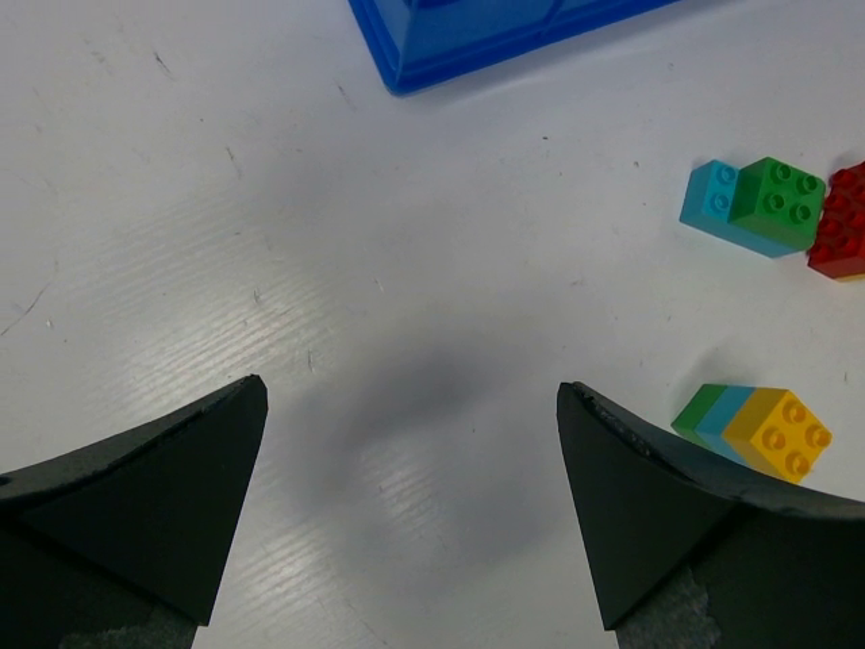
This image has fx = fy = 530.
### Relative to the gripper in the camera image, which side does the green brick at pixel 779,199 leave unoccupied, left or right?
Left.

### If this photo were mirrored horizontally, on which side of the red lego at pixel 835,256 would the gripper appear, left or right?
Right.

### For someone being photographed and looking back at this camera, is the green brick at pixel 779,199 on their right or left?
Left.

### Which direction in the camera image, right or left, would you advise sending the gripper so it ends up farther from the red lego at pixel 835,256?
Left.

